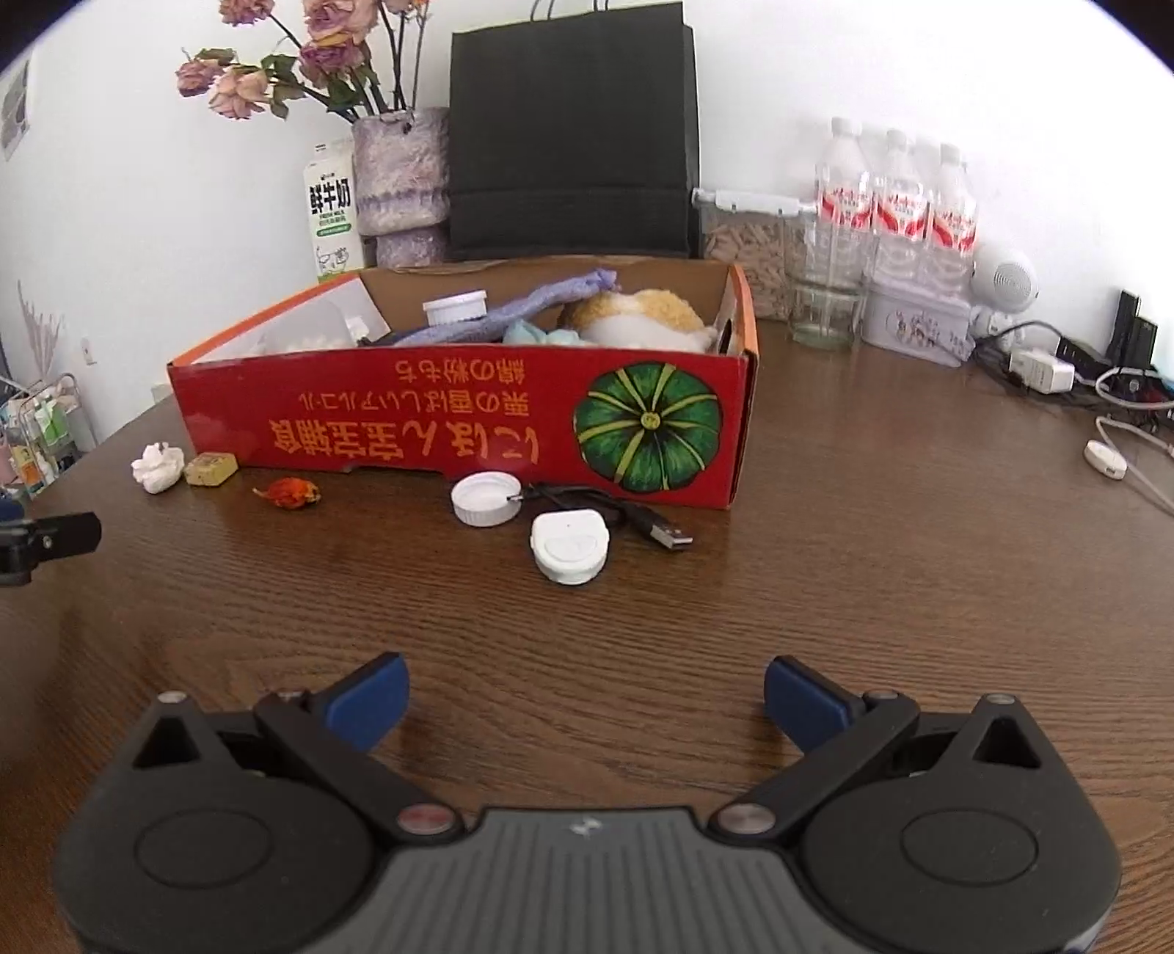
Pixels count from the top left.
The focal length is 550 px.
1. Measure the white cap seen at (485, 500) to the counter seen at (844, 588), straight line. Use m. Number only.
0.151
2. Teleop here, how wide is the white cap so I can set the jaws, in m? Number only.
0.030
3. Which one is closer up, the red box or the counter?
counter
